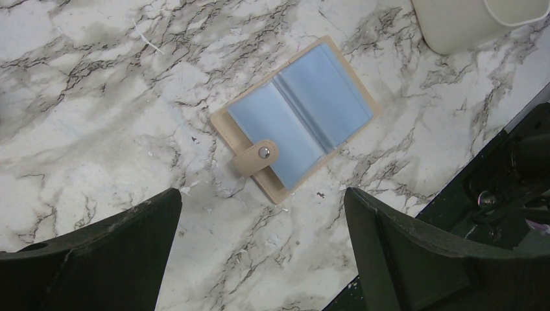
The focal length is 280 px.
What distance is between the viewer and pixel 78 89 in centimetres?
23.1

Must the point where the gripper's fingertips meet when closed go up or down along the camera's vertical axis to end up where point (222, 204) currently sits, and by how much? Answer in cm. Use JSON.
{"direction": "down", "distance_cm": 2.3}

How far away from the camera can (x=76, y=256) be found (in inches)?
2.75

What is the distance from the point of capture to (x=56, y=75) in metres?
0.23

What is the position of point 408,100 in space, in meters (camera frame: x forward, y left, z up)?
(0.330, -0.155, 0.069)

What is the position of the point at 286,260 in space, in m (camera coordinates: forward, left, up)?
(0.272, -0.008, -0.098)

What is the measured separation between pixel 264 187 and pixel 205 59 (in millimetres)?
133

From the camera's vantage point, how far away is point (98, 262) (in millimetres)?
79

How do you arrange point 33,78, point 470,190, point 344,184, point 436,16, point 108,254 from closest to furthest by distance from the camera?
1. point 108,254
2. point 33,78
3. point 344,184
4. point 436,16
5. point 470,190

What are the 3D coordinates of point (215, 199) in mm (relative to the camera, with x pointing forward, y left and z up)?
(256, 57, -37)

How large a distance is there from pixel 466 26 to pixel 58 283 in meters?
0.38

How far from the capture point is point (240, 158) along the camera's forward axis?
0.799 feet

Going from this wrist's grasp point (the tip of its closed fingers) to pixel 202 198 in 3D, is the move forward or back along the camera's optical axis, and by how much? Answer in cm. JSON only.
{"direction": "forward", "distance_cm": 10.4}

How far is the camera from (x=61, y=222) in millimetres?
220

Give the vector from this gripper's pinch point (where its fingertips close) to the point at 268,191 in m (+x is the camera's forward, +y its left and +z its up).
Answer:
(0.118, 0.001, -0.012)

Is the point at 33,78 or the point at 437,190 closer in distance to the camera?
the point at 33,78

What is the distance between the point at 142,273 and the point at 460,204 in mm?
362

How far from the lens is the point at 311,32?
11.77 inches

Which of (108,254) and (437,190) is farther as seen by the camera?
(437,190)

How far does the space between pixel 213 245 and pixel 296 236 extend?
80mm

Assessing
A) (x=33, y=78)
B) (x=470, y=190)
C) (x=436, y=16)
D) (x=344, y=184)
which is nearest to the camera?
(x=33, y=78)

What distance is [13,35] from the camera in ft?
0.72

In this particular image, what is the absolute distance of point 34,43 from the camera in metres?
0.22

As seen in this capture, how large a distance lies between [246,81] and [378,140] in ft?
0.52

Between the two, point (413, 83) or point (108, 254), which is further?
point (413, 83)

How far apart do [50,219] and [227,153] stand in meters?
0.15

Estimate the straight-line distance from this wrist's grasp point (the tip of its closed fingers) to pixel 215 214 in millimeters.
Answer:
121
